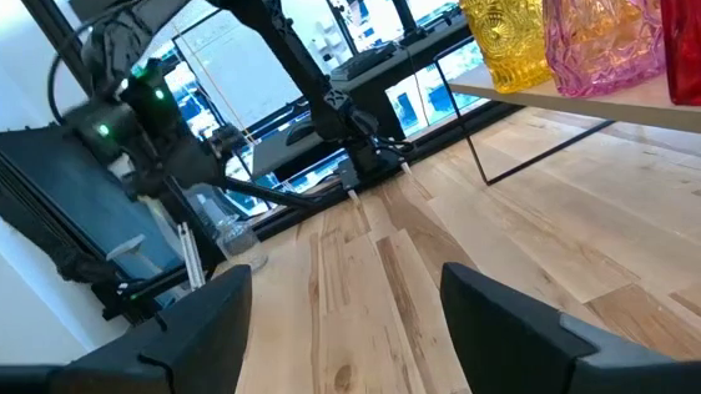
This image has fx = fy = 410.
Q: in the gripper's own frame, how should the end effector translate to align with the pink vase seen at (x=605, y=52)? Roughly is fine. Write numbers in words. right: sixteen centimetres and up: six centimetres
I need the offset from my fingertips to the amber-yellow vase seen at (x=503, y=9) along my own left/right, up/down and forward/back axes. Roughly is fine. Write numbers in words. right: fourteen centimetres, up: nine centimetres and forward: twenty-five centimetres
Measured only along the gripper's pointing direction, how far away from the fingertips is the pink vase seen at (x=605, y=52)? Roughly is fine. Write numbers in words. fifteen centimetres
